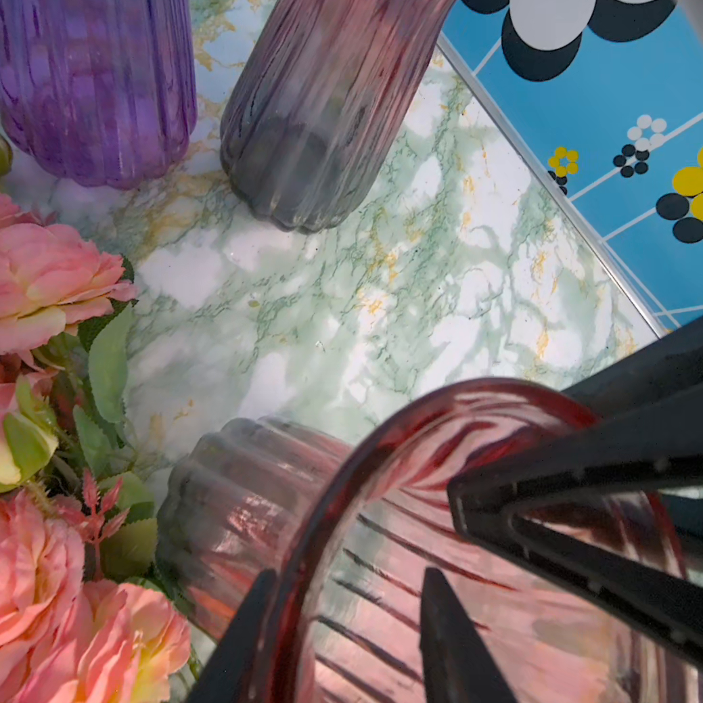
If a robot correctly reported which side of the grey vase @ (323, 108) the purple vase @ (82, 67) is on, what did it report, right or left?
Left

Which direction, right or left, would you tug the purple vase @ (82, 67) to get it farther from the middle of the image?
Left

